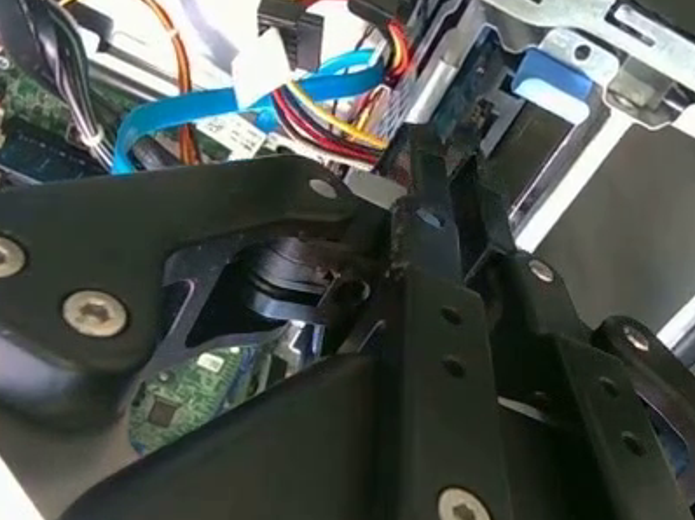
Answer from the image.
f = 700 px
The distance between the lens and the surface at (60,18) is 9.1 inches.
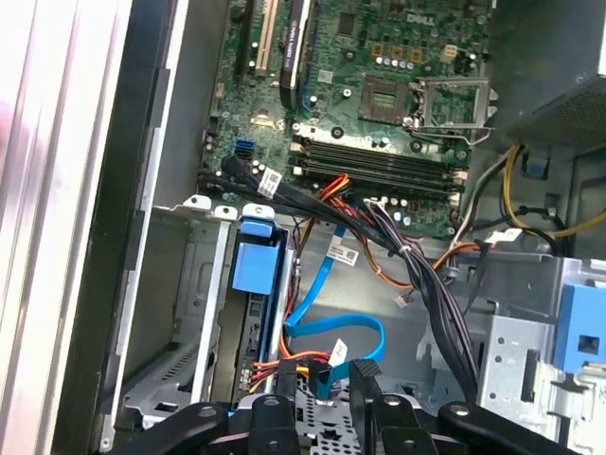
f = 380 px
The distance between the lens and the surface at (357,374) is 5.5 inches.
